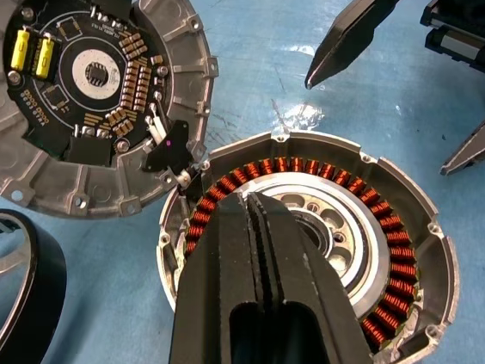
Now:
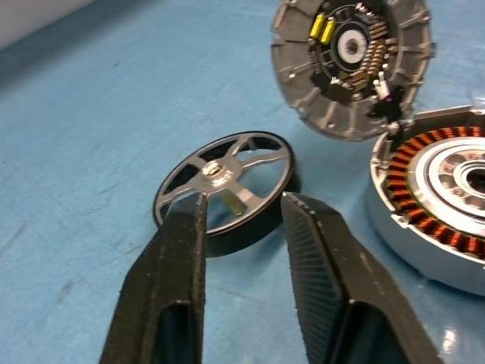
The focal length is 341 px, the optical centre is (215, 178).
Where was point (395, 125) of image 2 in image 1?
[185, 175]
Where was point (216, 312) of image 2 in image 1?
out of view
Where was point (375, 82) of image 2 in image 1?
[147, 119]
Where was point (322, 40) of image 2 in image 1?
[38, 72]
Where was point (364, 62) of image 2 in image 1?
[122, 94]
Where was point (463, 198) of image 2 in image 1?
hidden
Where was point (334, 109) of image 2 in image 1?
[85, 176]
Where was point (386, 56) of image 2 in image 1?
[155, 81]
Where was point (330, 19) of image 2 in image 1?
[44, 36]
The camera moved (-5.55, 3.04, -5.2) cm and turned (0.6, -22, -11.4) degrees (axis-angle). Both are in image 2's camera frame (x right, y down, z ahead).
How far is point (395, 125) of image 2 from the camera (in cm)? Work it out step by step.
Same point in image 1: (185, 175)
Lens distortion: small
Corrected for the turn = (185, 175) rotated by (-0.6, 22, 11.4) degrees = (319, 186)
Shift in x = 319 − 395 = -76 px
Pixels from centre = 319 − 215 = 104 px
Depth = (focal length × move right − pixels from centre × move ahead) / shift = (341 × (-5.55) − 104 × (-5.2)) / (-76) = (-1892.55 − (-540.8)) / (-76) = -1351.75 / (-76) = 17.8 cm
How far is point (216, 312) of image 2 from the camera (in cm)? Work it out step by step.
Same point in image 1: out of view, so can't triangulate
Depth by eye ≈ 16.6 cm
